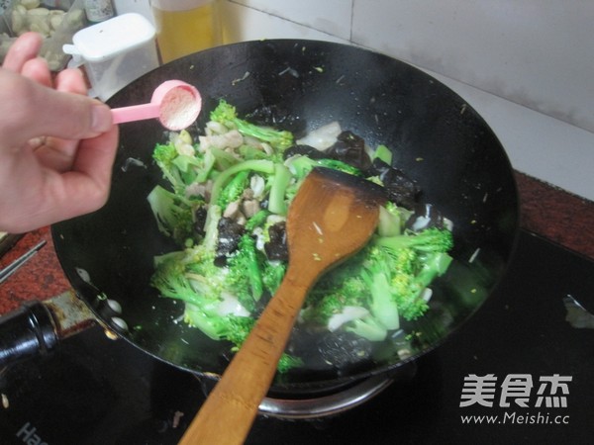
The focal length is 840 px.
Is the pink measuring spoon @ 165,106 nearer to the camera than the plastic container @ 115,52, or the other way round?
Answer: pink measuring spoon
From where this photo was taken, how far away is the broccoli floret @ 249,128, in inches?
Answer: 24.4
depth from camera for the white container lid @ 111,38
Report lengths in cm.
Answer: 63.4
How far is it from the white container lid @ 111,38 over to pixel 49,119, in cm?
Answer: 24.3
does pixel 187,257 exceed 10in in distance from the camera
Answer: yep
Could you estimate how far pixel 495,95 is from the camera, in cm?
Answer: 59.5
